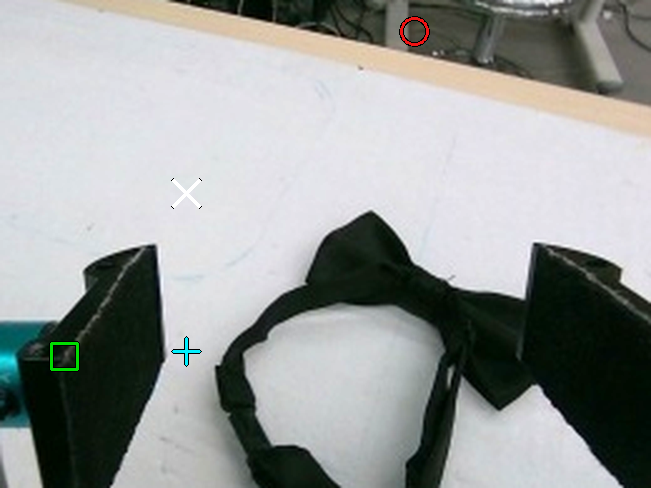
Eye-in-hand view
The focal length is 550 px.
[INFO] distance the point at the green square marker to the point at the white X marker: 0.21 meters
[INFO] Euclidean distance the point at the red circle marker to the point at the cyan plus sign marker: 1.77 meters
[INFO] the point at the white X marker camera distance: 0.27 meters
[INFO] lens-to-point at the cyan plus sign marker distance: 0.21 meters
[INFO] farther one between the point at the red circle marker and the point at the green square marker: The point at the red circle marker
